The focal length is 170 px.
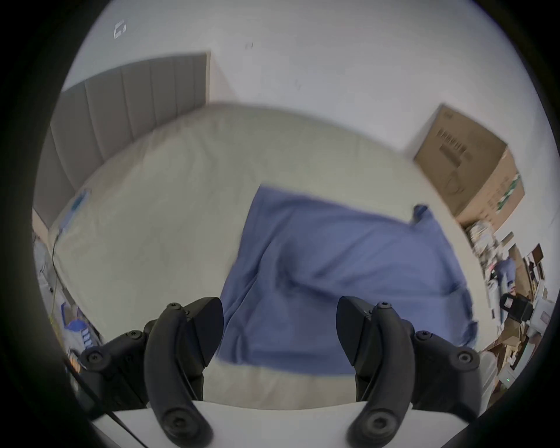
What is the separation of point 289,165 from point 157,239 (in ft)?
1.118

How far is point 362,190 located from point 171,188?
46.8 cm

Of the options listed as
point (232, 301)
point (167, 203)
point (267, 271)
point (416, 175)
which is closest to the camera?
point (232, 301)

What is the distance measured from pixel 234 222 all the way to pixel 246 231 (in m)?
0.029

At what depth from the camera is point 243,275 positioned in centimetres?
22.4

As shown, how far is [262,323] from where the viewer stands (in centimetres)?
18.7

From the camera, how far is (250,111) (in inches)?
26.48

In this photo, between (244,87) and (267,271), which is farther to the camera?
(244,87)

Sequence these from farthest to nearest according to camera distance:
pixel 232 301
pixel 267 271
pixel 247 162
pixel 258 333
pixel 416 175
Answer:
1. pixel 416 175
2. pixel 247 162
3. pixel 267 271
4. pixel 232 301
5. pixel 258 333

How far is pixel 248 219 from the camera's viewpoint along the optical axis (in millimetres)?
284

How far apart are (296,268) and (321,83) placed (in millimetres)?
1014

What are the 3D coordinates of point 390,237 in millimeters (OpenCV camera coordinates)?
(241, 28, 307)

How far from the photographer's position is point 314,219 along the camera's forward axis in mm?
305

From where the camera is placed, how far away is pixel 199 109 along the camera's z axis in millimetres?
667

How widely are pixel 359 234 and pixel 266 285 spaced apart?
20.5cm

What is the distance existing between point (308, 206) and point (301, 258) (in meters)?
0.116

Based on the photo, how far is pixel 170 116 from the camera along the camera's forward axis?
58.8cm

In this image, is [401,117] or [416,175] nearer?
[416,175]

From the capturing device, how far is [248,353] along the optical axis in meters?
0.160

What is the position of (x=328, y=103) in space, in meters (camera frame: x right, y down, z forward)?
(0.289, -0.725, 0.791)

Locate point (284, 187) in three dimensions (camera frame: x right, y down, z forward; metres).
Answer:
(0.009, -0.080, 0.352)

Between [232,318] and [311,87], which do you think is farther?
[311,87]

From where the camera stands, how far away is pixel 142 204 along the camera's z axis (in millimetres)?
261
